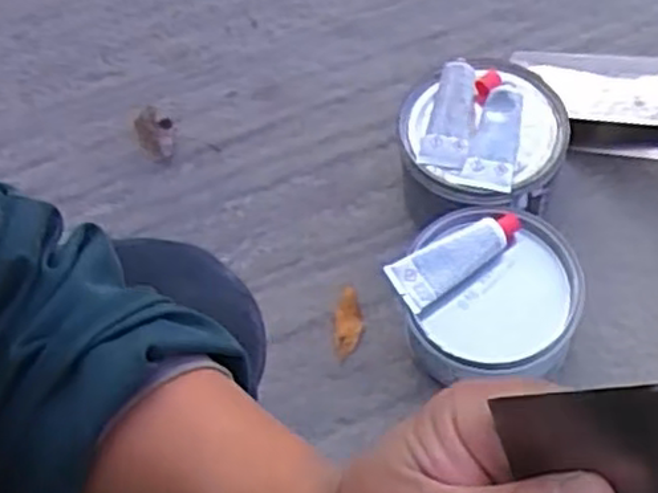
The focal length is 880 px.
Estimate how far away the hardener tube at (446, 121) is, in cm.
79.1
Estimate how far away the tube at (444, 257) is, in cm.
73.2
